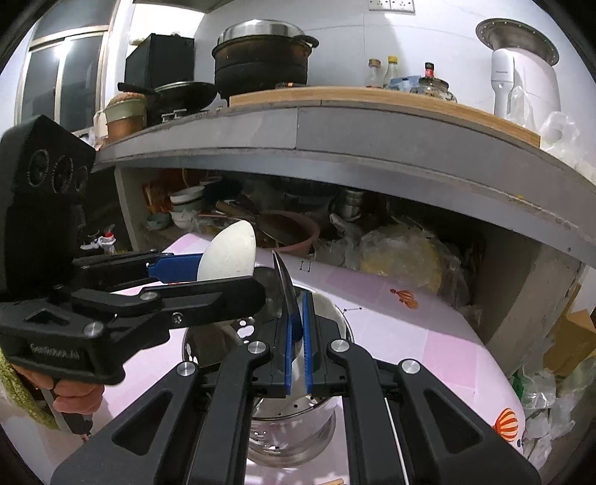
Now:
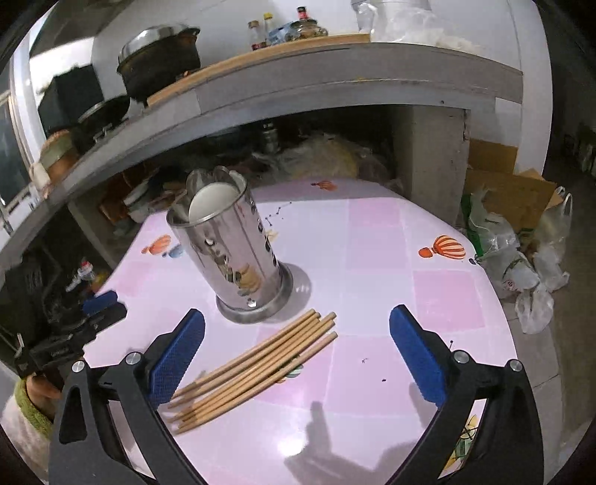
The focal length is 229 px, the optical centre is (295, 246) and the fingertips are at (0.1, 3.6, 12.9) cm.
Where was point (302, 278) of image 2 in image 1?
[343, 432]
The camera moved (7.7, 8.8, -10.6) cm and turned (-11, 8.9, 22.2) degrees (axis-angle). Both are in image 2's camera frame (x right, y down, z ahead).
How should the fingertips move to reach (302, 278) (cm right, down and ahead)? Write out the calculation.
Match in image 1: (343, 432)
Lens distortion: too large to triangulate
Depth ≈ 33.5 cm
Right of the camera = (x - centre x) · depth / focal length = (302 - 295) · 33.5 / 229 = 1.0 cm
Down from the camera = (y - centre y) · depth / focal length = (278 - 246) · 33.5 / 229 = 4.7 cm
Offset = (right, down, depth) - fingertips = (1.0, 4.7, 33.5) - (0.1, 3.6, 12.9) = (0.9, 1.1, 20.6) cm
Is that point where the fingertips would close? no
